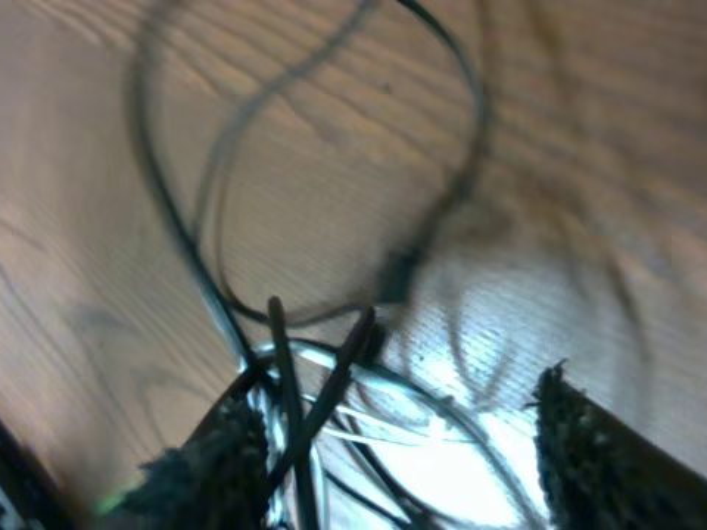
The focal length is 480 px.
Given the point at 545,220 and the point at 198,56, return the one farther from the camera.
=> point at 198,56
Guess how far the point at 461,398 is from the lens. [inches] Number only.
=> 8.8
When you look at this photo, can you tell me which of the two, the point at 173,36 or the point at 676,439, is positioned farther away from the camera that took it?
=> point at 173,36
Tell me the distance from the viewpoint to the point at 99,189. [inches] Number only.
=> 15.0
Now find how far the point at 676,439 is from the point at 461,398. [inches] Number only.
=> 3.4
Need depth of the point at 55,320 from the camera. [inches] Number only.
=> 16.9
